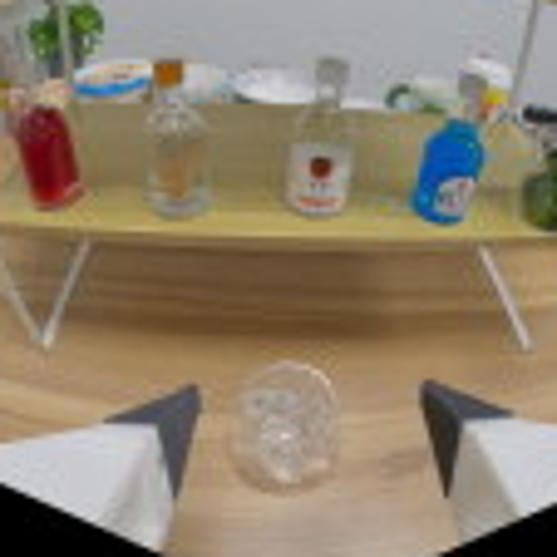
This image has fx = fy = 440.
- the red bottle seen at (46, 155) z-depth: 23.8cm.
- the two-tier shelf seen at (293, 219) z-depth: 27.5cm.
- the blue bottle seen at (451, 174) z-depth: 24.6cm.
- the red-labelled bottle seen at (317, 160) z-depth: 24.2cm.
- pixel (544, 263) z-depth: 48.2cm.
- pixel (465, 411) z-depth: 10.4cm.
